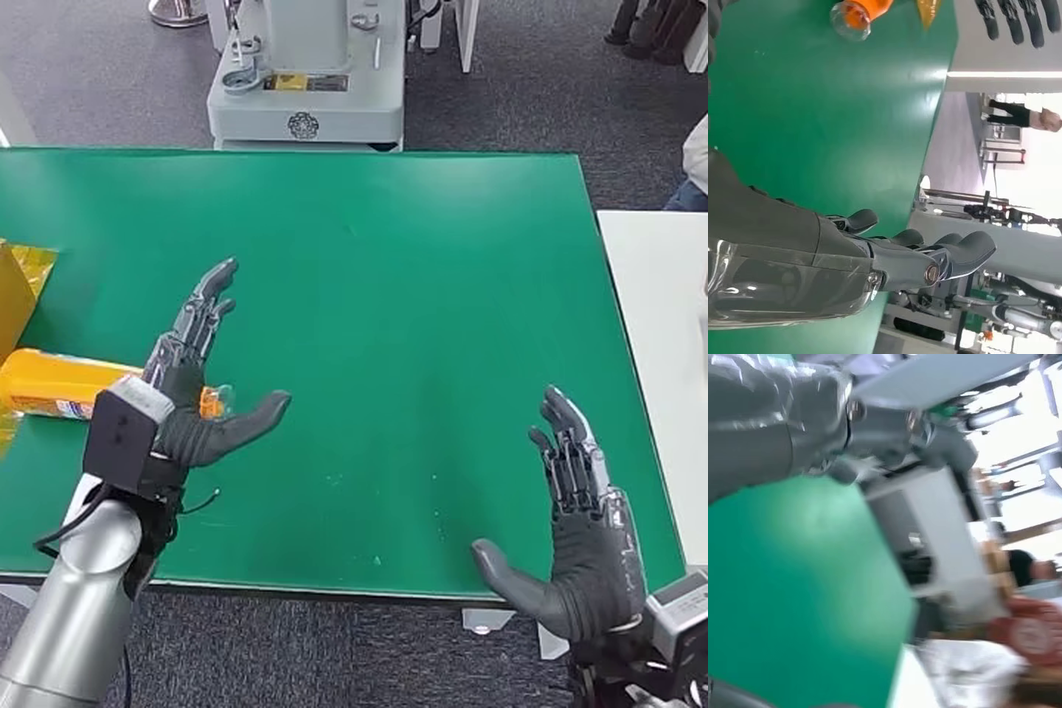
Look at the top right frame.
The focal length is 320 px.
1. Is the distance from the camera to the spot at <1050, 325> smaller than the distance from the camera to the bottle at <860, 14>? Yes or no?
No
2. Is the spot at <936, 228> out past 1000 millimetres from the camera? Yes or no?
Yes
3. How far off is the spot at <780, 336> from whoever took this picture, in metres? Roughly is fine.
0.50 metres
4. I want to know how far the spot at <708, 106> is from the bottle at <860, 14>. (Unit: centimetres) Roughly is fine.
25 centimetres
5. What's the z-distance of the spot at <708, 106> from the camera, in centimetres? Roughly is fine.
34 centimetres
